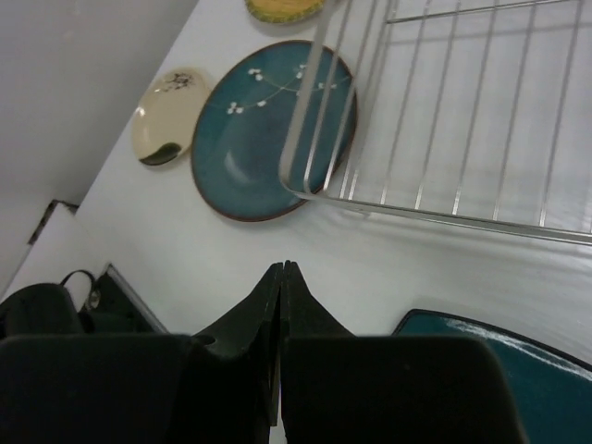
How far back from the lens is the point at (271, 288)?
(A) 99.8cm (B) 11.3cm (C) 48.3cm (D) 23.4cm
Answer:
B
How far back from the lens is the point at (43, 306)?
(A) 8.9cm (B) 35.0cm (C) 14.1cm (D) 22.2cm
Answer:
B
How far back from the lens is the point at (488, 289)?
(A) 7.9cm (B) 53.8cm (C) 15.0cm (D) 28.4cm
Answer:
D
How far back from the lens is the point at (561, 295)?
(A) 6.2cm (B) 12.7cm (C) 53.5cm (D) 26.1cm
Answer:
D
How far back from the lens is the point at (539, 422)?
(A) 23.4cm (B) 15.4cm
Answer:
A
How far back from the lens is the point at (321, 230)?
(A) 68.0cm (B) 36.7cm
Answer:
B
